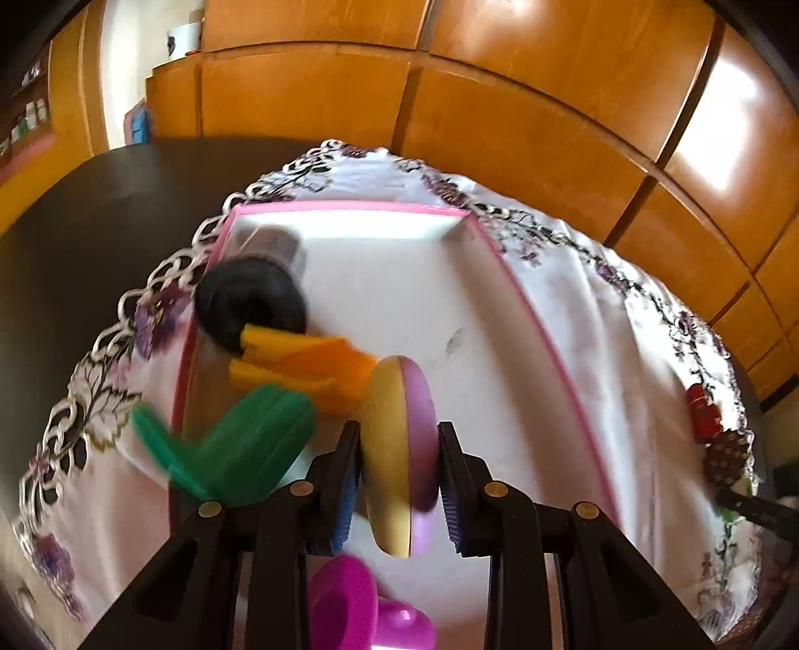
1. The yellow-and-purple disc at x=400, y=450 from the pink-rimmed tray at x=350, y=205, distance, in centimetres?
18.8 centimetres
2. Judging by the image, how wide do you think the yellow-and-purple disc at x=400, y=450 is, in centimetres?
2.5 centimetres
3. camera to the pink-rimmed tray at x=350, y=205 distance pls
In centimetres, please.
21.1 centimetres
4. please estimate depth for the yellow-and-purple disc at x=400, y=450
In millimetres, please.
88 millimetres
